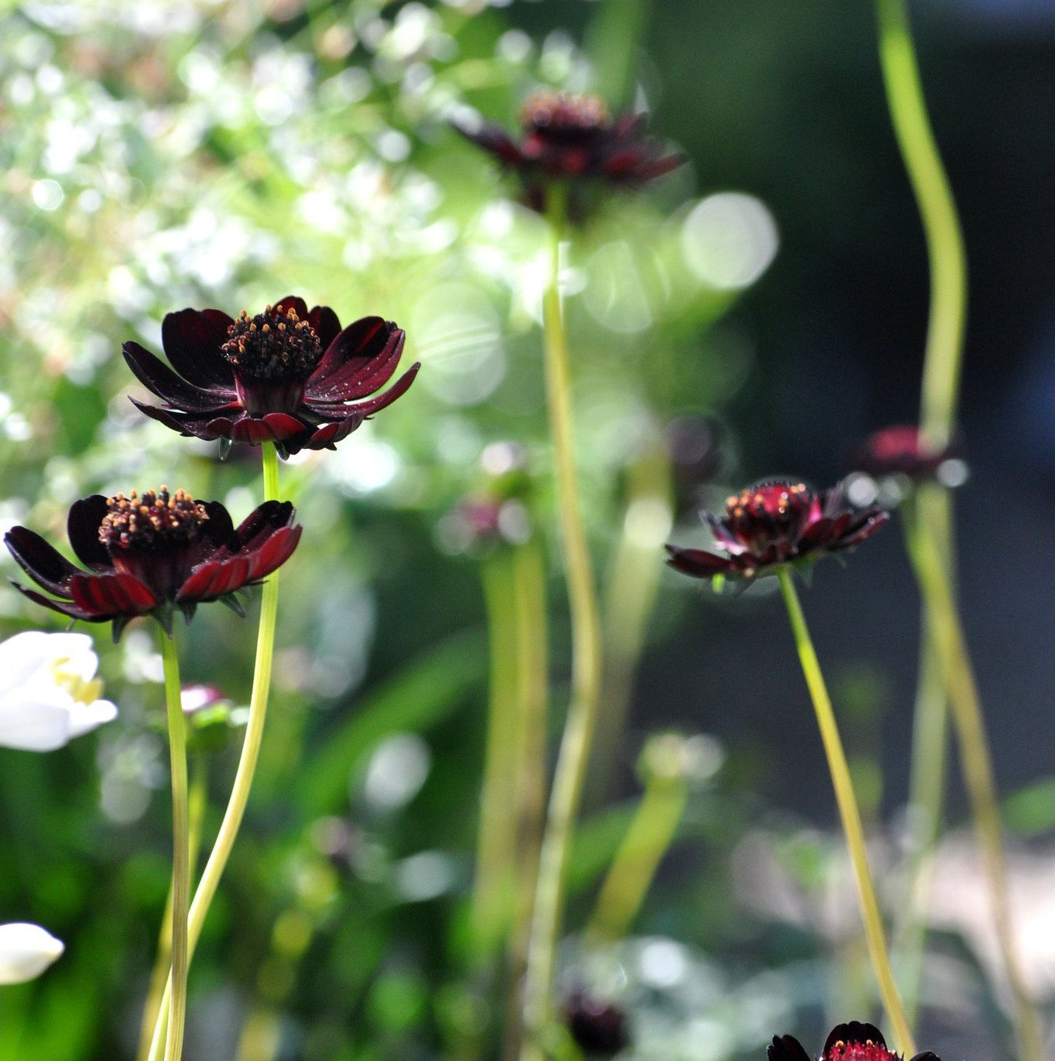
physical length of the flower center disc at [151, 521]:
15 millimetres
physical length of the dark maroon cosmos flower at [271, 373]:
41 millimetres
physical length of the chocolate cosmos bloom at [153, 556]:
40 millimetres
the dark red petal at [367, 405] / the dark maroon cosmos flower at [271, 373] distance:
19 millimetres
